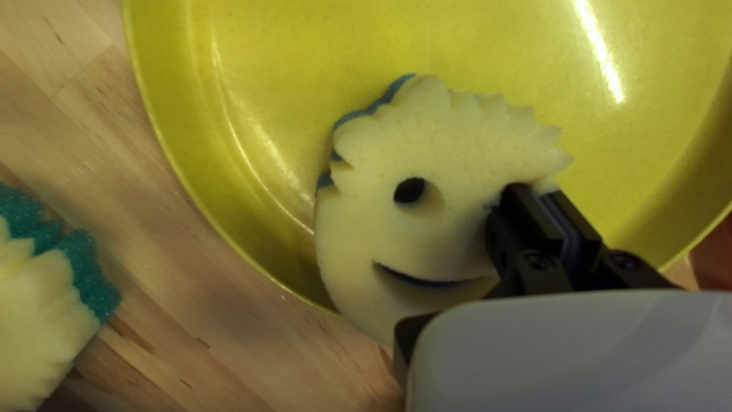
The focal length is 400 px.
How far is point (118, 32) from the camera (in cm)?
15.4
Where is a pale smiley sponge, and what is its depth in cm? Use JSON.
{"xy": [440, 143], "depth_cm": 13.9}
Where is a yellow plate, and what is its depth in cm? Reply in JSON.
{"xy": [255, 69], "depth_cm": 15.9}
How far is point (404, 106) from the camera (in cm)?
13.5
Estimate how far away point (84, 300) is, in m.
0.170
